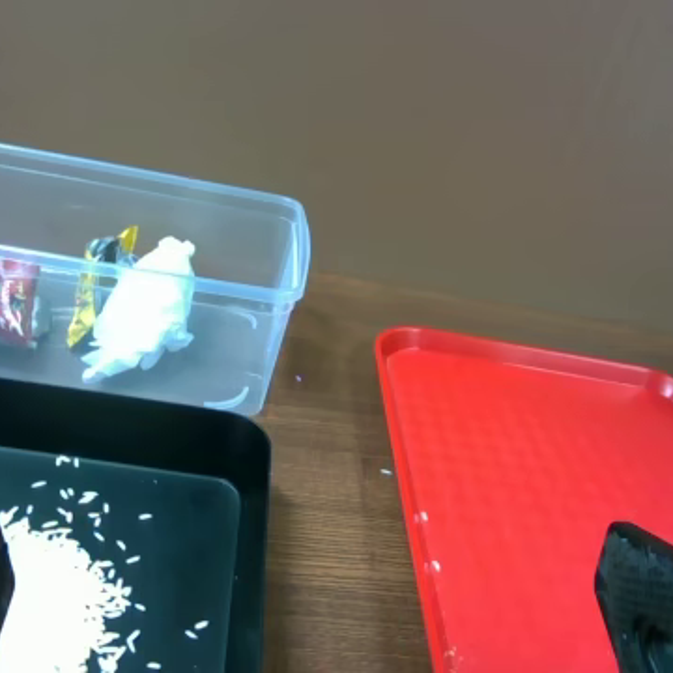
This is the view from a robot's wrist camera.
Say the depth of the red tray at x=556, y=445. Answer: 438 mm.
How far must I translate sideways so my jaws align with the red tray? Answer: Right: 179 mm.
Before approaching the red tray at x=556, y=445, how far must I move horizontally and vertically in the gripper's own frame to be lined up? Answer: Right: 179 mm, down: 190 mm.
